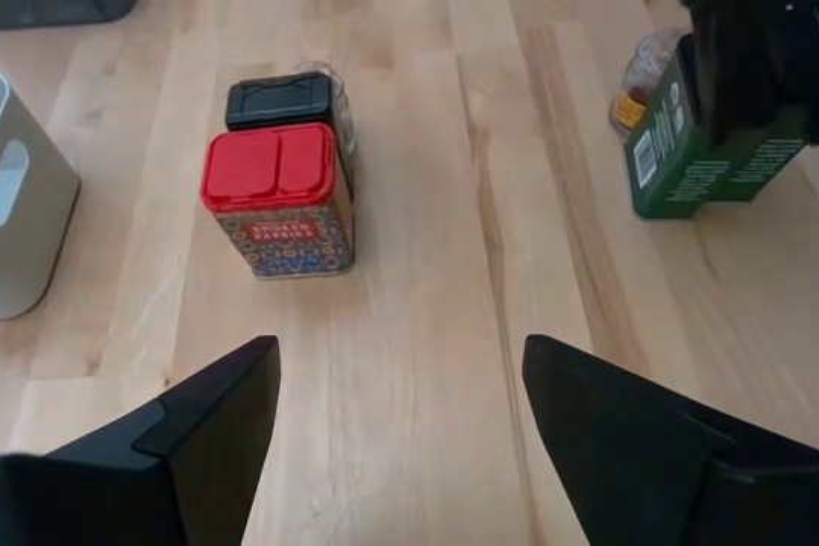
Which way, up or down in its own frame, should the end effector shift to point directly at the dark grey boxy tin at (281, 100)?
Up
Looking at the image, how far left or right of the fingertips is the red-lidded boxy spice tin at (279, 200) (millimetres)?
Left by 45 mm
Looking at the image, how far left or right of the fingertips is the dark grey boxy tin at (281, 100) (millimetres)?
Left by 48 mm
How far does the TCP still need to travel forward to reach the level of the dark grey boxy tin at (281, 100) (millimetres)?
Approx. 173 mm
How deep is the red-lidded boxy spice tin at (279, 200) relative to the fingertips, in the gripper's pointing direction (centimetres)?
Approx. 13.3 cm
